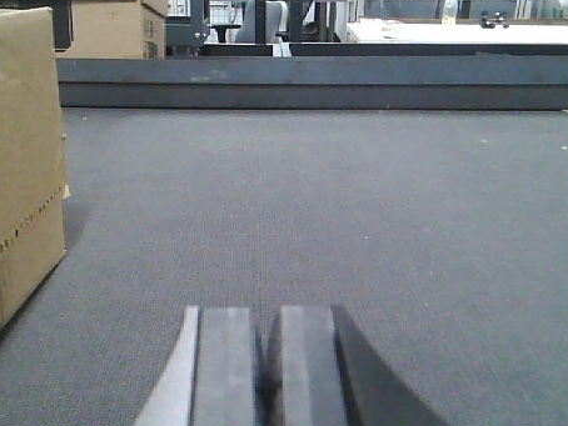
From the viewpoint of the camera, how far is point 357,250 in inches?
20.04

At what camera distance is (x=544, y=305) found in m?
0.437

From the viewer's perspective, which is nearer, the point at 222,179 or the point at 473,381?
the point at 473,381

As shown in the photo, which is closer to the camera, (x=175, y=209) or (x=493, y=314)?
(x=493, y=314)

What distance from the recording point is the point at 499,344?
1.295 ft

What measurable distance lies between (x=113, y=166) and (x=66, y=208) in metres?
0.124

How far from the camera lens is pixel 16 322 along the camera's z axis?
403mm

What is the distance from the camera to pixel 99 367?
36.3 cm

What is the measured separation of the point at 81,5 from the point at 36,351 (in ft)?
2.128

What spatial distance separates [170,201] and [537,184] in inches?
14.91

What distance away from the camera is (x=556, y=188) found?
2.135ft

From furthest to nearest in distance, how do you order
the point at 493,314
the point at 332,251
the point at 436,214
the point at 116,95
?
the point at 116,95, the point at 436,214, the point at 332,251, the point at 493,314

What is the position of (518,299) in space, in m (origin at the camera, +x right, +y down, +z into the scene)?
(0.163, 0.060, 0.443)

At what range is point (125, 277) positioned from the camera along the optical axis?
18.12 inches

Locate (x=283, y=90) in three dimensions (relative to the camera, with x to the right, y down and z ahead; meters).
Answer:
(-0.001, -0.185, 0.923)

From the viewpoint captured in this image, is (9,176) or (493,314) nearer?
(9,176)

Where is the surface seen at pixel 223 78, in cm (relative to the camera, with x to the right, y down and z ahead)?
(-9.0, -20.1, 90.6)

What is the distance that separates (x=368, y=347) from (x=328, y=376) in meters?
0.013

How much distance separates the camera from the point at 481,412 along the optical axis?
337 millimetres

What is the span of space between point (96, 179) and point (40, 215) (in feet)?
0.776

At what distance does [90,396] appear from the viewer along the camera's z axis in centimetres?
34.1

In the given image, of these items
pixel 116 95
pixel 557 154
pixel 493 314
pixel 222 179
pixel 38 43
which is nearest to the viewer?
pixel 38 43

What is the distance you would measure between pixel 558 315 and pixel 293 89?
1.912 feet
